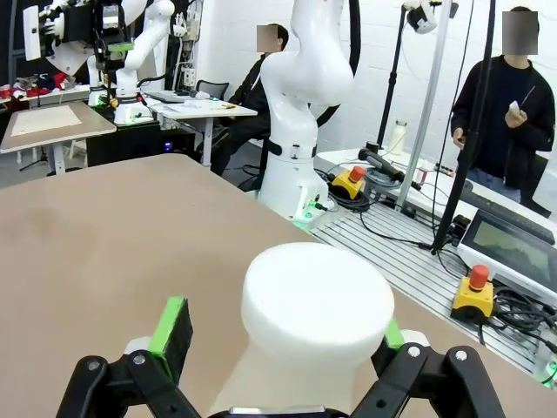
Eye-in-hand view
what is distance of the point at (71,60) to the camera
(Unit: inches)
about 13.9 in
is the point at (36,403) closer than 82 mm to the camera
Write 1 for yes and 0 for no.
0
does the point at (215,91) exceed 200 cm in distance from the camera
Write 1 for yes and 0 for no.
1
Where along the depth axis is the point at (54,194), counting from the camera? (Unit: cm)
about 47.7 cm
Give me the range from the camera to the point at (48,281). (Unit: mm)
about 293 mm
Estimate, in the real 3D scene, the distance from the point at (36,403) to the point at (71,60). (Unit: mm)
about 438 mm
